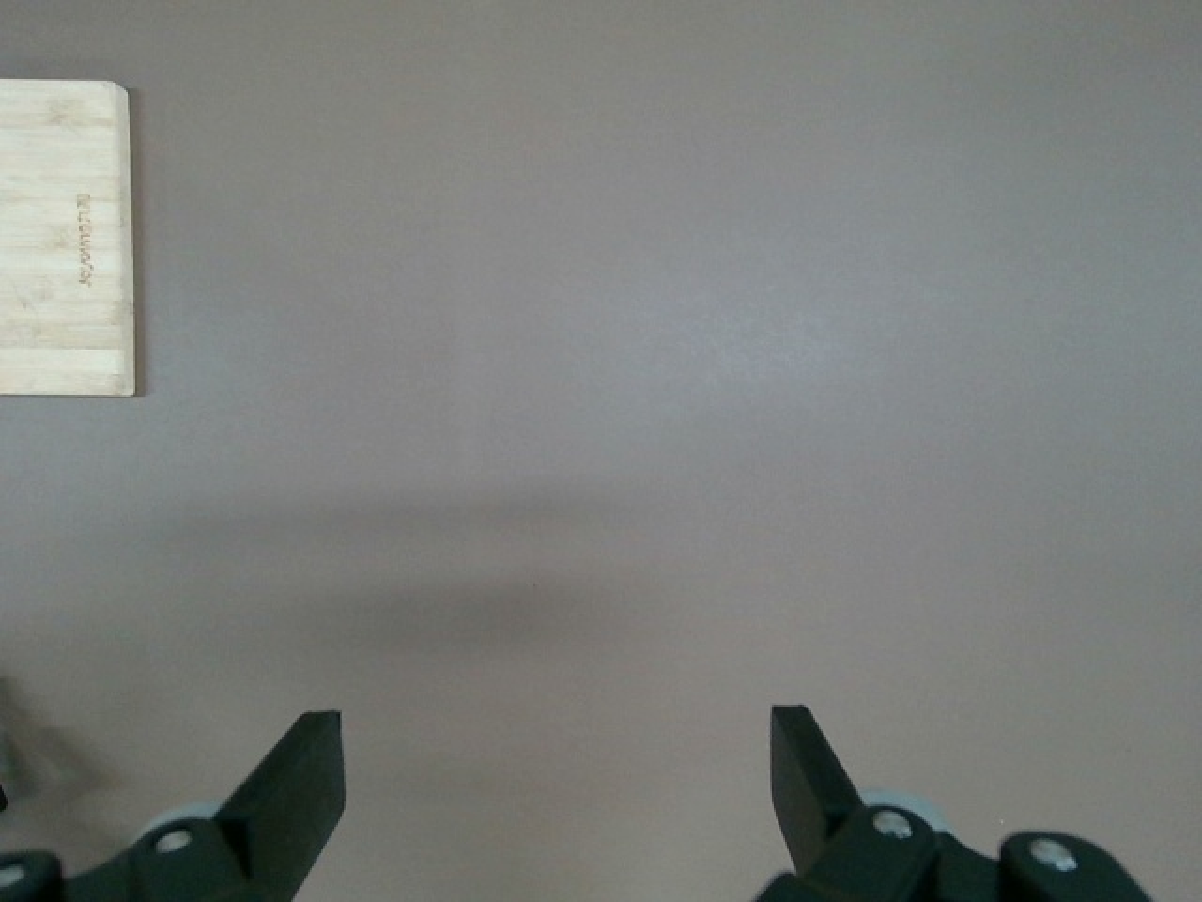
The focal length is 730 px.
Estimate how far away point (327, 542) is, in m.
0.583
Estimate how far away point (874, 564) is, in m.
0.574
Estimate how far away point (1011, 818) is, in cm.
58.3
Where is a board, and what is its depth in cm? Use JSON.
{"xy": [64, 130], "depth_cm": 55.4}
